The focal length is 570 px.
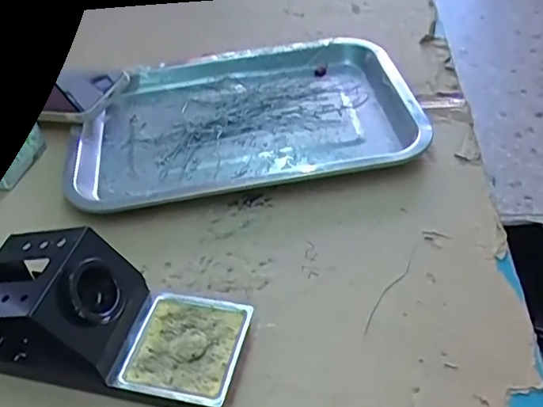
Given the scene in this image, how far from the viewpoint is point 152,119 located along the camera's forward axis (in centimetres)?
54.7

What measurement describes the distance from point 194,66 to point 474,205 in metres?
0.322

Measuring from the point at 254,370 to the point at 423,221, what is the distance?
6.74 inches

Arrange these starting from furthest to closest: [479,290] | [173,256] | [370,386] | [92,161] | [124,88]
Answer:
1. [124,88]
2. [92,161]
3. [173,256]
4. [479,290]
5. [370,386]

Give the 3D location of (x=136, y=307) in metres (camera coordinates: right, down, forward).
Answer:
(-0.086, 0.066, 0.364)

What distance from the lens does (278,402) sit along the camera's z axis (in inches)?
13.18

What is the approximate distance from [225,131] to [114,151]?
10.3 centimetres

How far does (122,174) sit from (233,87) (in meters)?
0.154

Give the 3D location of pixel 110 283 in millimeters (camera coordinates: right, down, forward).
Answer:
(-97, 48, 344)

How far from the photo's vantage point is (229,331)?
0.355 meters

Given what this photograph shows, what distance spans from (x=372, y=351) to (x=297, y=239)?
10.6cm

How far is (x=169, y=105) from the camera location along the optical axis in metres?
0.558

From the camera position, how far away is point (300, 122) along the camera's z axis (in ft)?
1.713

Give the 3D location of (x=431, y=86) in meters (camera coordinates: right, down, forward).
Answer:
(0.154, -0.112, 0.547)

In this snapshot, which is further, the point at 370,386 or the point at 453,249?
the point at 453,249

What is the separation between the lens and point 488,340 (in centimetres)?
35.3

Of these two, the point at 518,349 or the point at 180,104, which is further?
the point at 180,104

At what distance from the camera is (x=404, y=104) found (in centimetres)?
50.0

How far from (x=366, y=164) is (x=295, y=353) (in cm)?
17.5

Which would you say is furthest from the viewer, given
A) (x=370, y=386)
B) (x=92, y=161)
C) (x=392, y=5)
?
(x=392, y=5)

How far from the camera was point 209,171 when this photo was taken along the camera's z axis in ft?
1.595

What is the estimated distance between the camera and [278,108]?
53.4 centimetres
